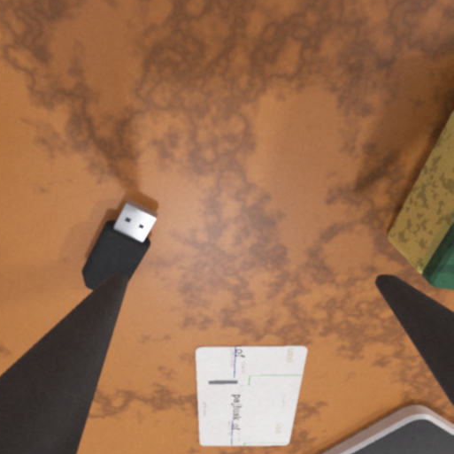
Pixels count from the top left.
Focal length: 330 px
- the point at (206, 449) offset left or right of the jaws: left: 1.4 centimeters
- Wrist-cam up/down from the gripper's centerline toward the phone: down
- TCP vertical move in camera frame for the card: down
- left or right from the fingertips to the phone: right
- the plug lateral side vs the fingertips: left
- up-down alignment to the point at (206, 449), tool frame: down: 15.4 centimeters
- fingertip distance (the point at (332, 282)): 5.6 centimeters
